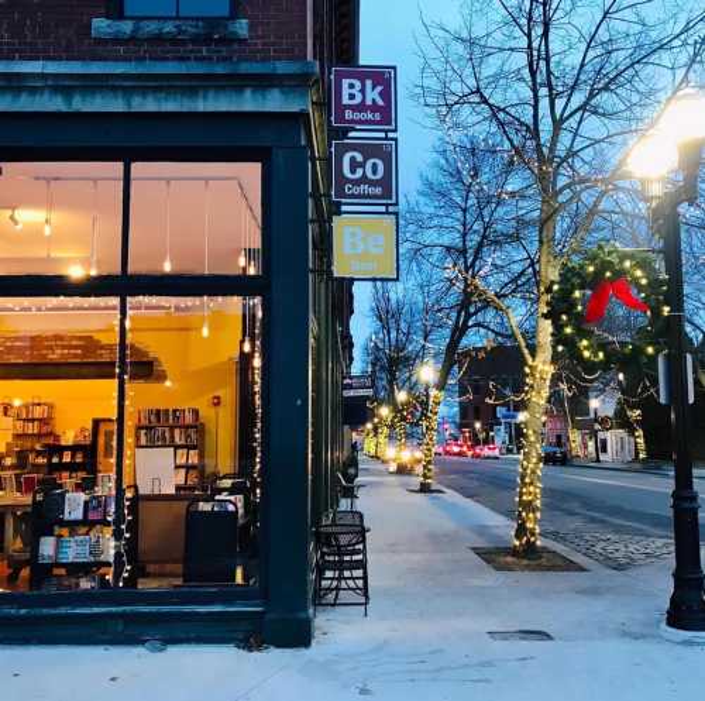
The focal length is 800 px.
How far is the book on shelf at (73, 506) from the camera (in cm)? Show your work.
Edge pixels: (74, 492), (74, 521)
Real size ~ 29.8 cm
Size in the image = 521 - 492 = 29 px
Distance from the camera = focal length * real size / size in the image = 800 * 29.8 / 29 = 822.1 cm
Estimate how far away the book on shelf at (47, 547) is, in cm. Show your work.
Edge pixels: (48, 536), (46, 563)
Real size ~ 27.4 cm
Size in the image = sqrt((48 - 46)**2 + (563 - 536)**2) = 27 px
Distance from the camera = focal length * real size / size in the image = 800 * 27.4 / 27 = 811.9 cm
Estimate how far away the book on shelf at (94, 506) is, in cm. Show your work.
Edge pixels: (95, 494), (95, 521)
Real size ~ 27.1 cm
Size in the image = 521 - 494 = 27 px
Distance from the camera = focal length * real size / size in the image = 800 * 27.1 / 27 = 803.0 cm
